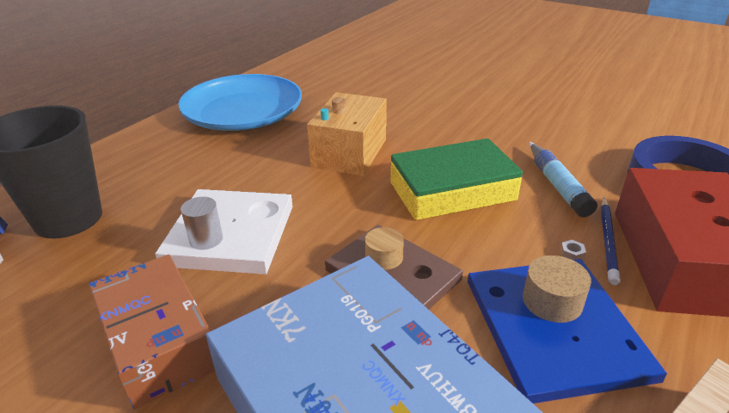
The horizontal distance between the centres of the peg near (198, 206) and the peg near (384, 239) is 13.7 cm.
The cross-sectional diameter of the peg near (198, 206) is 2.5 cm.
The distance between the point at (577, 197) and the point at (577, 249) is 5.6 cm.
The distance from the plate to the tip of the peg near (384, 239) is 1.7 cm.
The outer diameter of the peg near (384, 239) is 2.8 cm.
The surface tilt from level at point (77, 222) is 82 deg.
